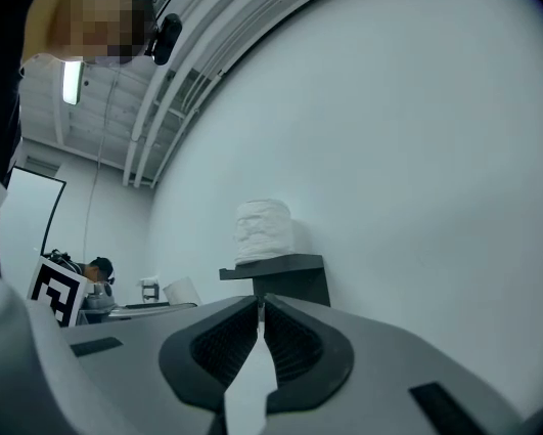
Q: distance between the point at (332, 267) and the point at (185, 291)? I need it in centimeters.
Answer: about 21.9 cm
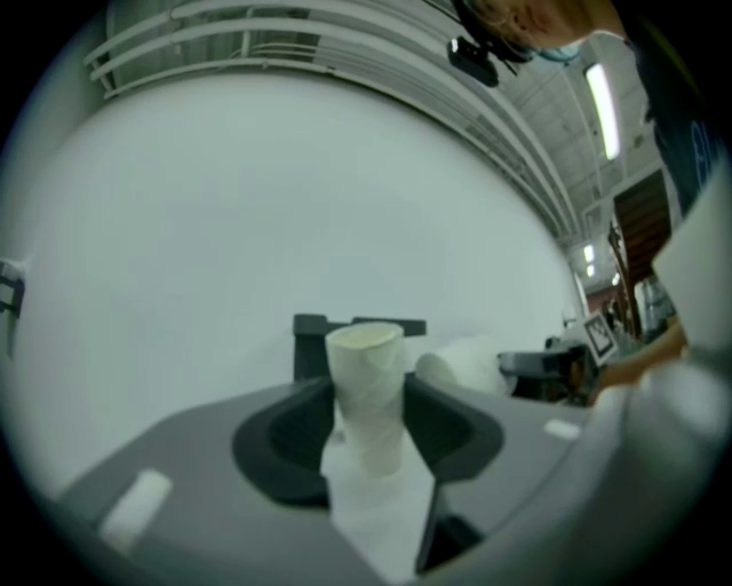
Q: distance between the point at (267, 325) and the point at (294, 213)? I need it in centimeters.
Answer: about 21.3 cm
